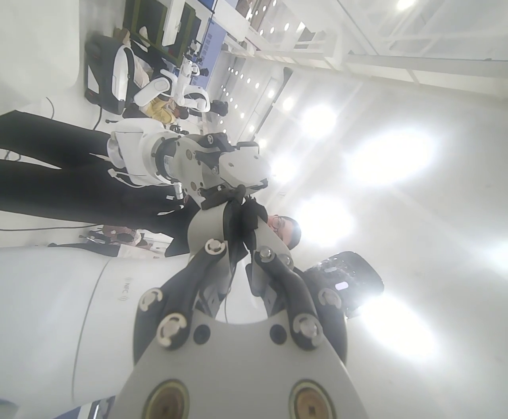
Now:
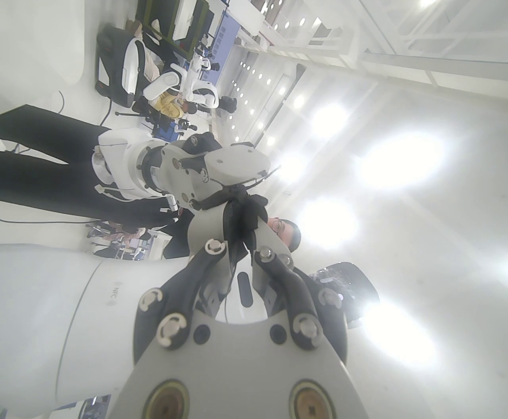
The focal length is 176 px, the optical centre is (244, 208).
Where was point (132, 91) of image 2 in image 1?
[123, 98]
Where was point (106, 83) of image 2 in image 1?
[96, 91]
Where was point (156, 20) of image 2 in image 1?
[144, 28]
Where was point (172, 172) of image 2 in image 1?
[185, 162]
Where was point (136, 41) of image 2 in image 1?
[125, 48]
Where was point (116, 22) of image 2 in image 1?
[104, 30]
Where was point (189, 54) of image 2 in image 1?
[178, 59]
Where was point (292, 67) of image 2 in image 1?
[279, 71]
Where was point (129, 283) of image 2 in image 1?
[139, 279]
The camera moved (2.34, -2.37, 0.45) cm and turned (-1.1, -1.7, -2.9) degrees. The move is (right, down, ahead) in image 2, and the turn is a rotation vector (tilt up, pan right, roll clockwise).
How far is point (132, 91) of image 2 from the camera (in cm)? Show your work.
Same point in image 1: (123, 98)
Lens distortion: small
Corrected for the turn = (123, 98) rotated by (1.1, 1.7, 2.9) degrees = (135, 90)
Parallax in x = 135 - 132 = 3 px, too small to triangulate
Depth ~ 188.7 cm
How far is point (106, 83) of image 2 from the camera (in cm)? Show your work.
Same point in image 1: (96, 91)
Lens distortion: small
Corrected for the turn = (96, 91) rotated by (1.1, 1.7, 2.9) degrees = (109, 82)
Parallax in x = 109 - 106 = 3 px, too small to triangulate
Depth ~ 184.4 cm
